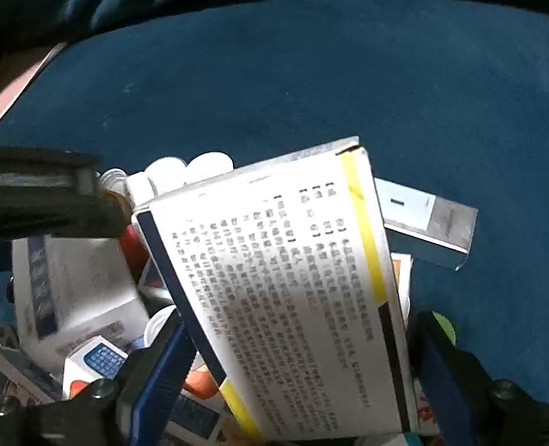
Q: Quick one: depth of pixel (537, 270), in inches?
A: 6.5 in
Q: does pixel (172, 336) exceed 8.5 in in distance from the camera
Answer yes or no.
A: no
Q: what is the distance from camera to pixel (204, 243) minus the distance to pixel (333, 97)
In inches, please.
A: -6.9 in
